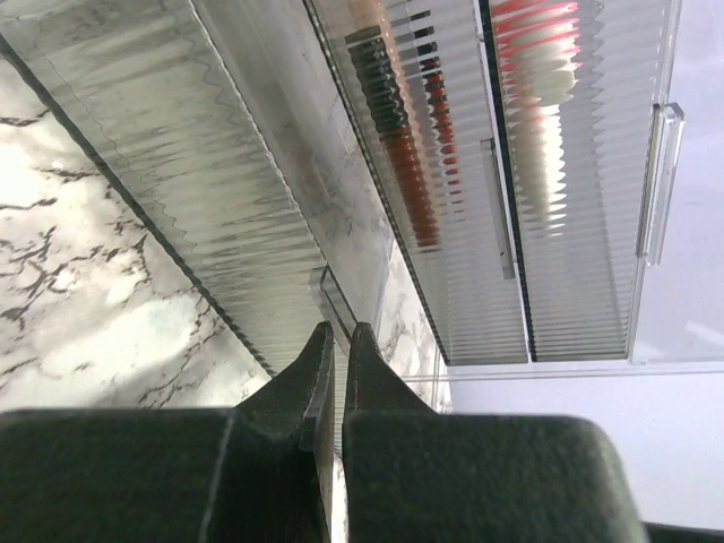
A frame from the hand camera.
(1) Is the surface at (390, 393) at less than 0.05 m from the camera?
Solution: nope
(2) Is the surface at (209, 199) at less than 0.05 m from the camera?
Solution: nope
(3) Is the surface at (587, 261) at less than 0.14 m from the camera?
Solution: nope
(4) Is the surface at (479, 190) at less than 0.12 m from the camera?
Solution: nope
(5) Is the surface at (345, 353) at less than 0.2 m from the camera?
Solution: yep
